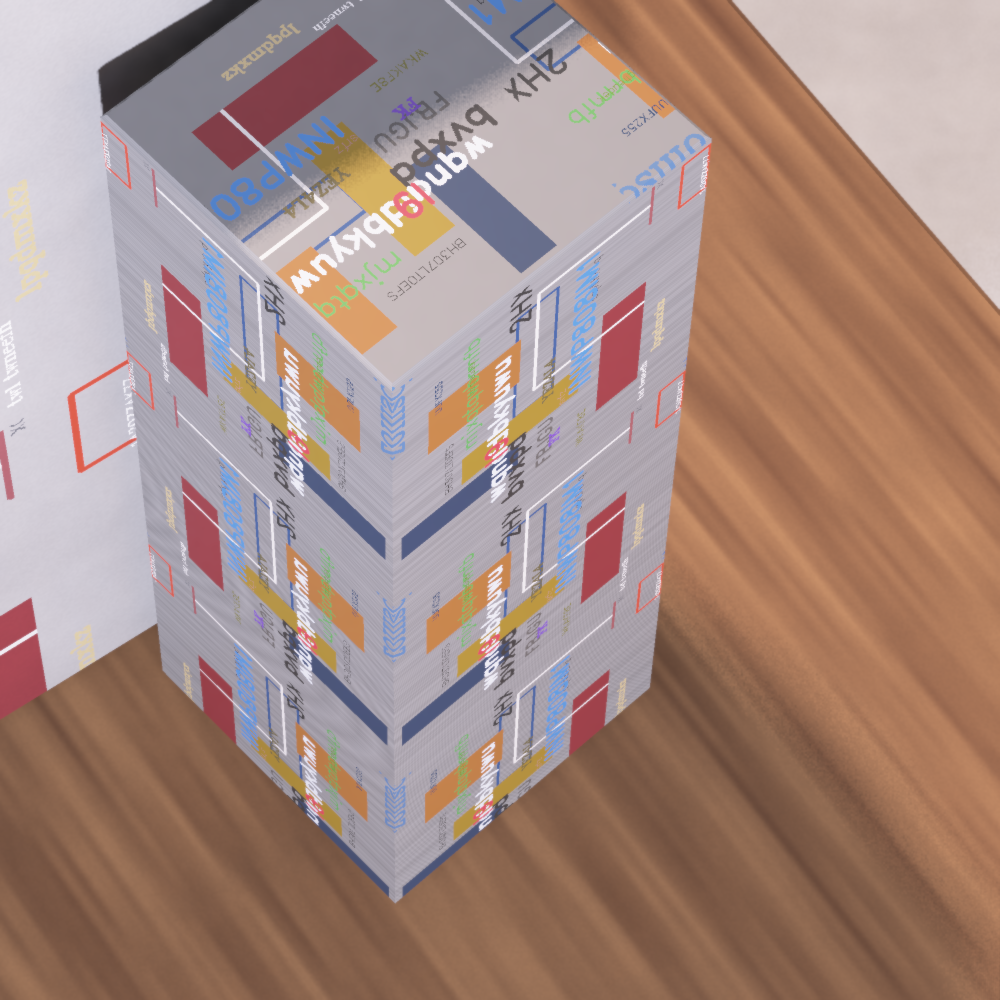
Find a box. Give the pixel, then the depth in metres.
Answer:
[406,395], 0.680 metres

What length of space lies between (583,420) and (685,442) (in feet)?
0.54

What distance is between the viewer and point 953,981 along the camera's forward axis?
2.786 feet

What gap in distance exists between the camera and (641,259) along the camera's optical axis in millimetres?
714

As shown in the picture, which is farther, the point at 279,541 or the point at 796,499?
the point at 796,499

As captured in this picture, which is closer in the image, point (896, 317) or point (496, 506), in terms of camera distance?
point (496, 506)

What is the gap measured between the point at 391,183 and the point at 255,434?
0.07 m

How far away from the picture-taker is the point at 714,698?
0.88 metres

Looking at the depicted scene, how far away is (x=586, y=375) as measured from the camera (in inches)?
28.81

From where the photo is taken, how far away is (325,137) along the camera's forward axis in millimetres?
697

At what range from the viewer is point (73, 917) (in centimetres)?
85.2

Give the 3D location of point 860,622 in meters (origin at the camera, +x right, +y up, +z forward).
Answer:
(0.076, -0.026, 0.888)

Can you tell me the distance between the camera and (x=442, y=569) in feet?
2.44

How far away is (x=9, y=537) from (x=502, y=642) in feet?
0.33

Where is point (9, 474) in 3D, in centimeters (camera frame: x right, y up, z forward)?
(-9.3, 0.5, 79.5)

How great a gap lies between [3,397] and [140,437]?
0.03 m

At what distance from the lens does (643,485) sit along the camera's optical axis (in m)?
0.79

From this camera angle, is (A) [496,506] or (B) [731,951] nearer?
(A) [496,506]
